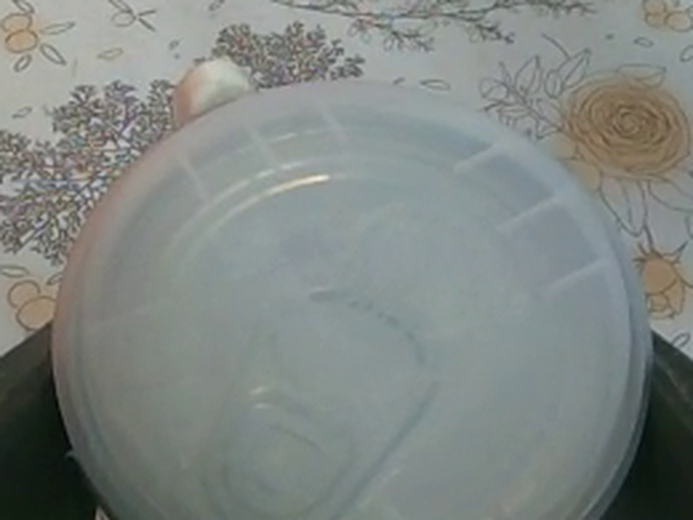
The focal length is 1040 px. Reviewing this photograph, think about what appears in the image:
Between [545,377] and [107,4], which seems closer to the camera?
[545,377]

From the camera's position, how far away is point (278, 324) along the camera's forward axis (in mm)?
111

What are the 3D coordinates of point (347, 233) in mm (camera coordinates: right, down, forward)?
(0, -3, 117)

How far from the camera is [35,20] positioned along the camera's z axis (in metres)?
0.32

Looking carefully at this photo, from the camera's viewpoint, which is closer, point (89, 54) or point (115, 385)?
point (115, 385)

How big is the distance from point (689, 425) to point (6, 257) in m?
0.21

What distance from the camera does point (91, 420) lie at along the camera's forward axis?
4.24 inches

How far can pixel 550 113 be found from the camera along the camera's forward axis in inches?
12.29

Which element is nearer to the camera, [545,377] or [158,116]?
[545,377]

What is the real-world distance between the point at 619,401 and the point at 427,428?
0.069 feet

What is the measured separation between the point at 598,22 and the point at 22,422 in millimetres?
271

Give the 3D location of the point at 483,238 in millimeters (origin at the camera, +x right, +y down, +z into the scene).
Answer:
(16, -3, 118)

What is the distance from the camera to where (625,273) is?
118 mm

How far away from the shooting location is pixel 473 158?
0.12 meters

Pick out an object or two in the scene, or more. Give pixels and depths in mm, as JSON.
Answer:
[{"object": "translucent white lid", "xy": [353, 329], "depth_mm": 111}]

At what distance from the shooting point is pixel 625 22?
0.33m

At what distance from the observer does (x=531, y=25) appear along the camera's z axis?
0.33 meters
